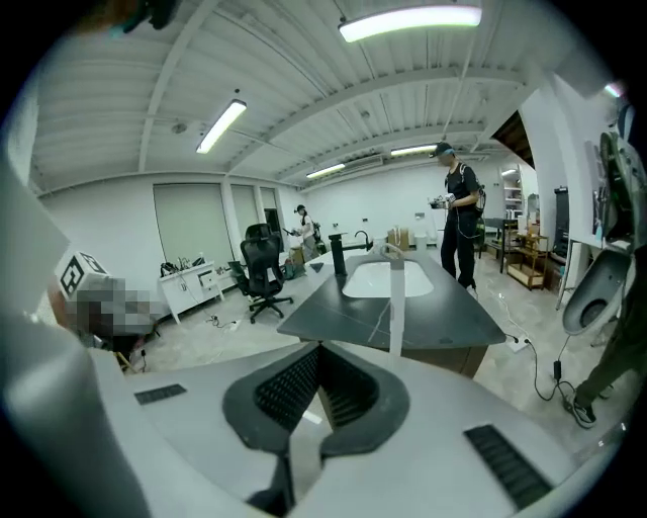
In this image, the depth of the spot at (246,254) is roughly 149 centimetres.
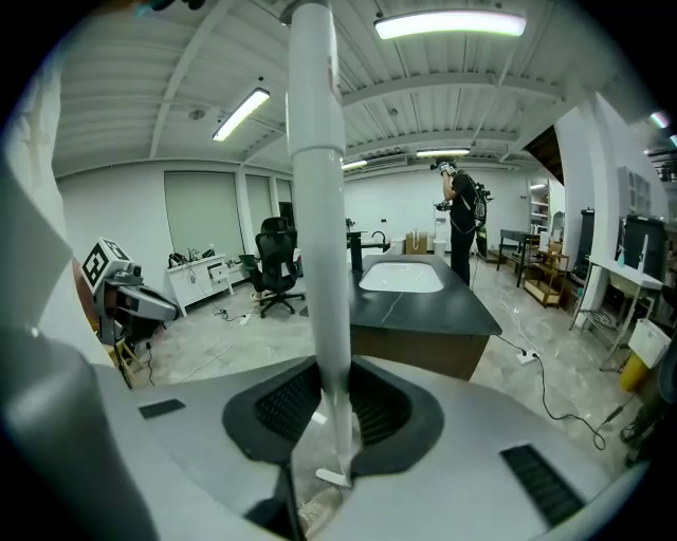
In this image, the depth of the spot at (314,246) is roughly 6 centimetres.
